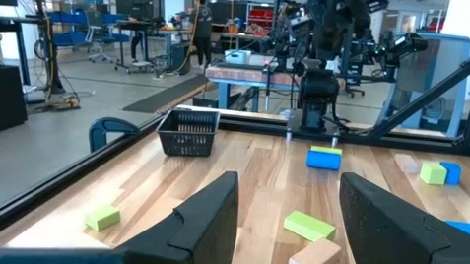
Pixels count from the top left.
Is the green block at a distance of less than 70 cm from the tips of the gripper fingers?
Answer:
Yes.
